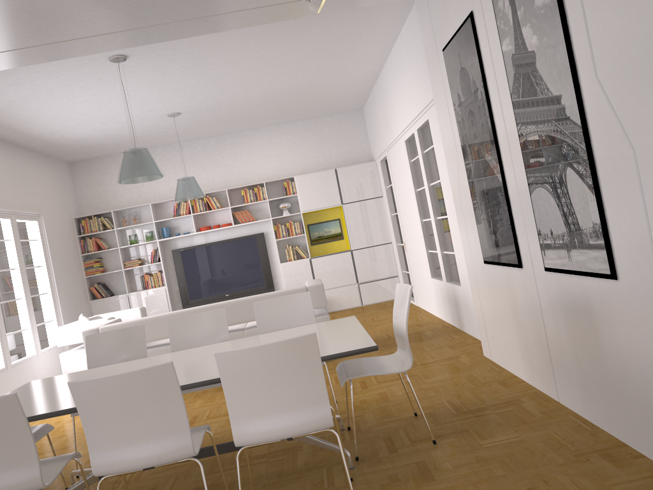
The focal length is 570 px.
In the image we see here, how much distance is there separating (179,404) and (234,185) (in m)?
7.89

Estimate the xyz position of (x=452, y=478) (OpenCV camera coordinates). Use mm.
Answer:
(648, 1260, 2909)

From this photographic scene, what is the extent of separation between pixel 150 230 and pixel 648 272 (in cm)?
890

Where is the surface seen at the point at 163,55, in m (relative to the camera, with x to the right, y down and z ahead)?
(-1.69, -1.84, 5.87)

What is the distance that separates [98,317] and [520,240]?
21.3 ft

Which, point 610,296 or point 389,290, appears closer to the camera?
point 610,296

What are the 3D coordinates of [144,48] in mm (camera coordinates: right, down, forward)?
(-1793, -1820, 5567)

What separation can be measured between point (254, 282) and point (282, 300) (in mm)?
5541

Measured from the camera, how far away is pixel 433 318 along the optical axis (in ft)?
24.5

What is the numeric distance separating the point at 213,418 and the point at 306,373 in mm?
2536

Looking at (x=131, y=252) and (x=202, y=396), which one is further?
(x=131, y=252)

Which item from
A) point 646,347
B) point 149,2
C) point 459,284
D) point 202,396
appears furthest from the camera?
point 459,284

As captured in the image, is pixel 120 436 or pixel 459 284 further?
pixel 459 284

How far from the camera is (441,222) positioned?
656 centimetres

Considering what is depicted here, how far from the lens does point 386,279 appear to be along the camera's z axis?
999 centimetres

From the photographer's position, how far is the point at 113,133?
8655mm

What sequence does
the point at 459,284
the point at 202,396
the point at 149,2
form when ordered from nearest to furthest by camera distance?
1. the point at 149,2
2. the point at 202,396
3. the point at 459,284

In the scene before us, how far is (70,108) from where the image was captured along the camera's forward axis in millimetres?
7027

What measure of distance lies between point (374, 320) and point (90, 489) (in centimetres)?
505

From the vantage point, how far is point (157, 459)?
2.59m

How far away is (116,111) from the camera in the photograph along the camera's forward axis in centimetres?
755

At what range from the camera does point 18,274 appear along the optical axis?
760cm

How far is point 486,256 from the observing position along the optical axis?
4.50 meters
